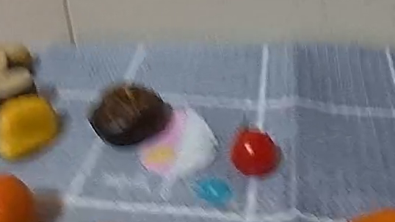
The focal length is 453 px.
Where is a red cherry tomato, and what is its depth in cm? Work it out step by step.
Position in the image: (253, 150)
Endpoints: (231, 145), (280, 163)
Apparent span = √((280 − 231)² + (163 − 145)²) = 52 px
True span ≈ 3.0 cm
Distance = focal length × true span ÷ apparent span = 453 × 3.0 ÷ 52 = 26.1 cm
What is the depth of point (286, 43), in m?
0.387
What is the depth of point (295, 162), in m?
0.273
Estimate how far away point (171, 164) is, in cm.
27.0
